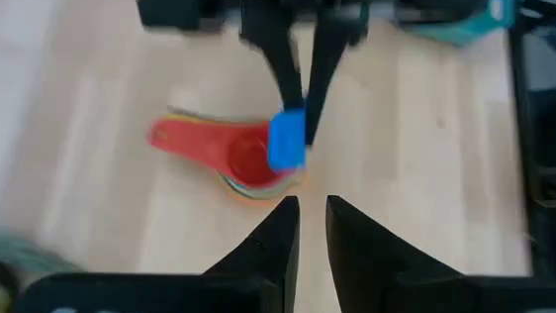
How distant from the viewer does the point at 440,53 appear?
1.476 ft

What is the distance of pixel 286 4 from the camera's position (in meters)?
0.18

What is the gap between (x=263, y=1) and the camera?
0.18m

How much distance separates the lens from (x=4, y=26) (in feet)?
1.10

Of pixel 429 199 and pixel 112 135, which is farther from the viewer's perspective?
pixel 429 199

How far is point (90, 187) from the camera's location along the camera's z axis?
1.053 feet

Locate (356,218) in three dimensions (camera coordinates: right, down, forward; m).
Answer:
(0.021, 0.017, 0.087)

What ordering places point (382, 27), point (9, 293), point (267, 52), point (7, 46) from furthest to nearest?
point (382, 27), point (7, 46), point (9, 293), point (267, 52)

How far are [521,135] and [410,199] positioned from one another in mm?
213

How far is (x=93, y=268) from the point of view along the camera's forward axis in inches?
12.05

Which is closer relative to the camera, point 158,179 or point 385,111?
point 158,179

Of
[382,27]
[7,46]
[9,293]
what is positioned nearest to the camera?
[9,293]

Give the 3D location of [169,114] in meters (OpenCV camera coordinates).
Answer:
(-0.119, -0.046, 0.353)

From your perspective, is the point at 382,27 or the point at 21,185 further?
the point at 382,27

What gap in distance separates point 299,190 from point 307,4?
22.2 cm

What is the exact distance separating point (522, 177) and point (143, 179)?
487 millimetres

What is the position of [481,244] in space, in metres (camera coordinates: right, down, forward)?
(0.255, 0.110, 0.398)

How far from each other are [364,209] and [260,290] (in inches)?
14.11

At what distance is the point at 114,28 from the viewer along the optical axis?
14.21 inches

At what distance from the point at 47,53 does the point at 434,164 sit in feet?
1.54

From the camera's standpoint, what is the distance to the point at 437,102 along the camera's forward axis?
1.414 feet

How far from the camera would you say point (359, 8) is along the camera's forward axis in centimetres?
17.8

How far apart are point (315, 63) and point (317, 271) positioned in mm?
243
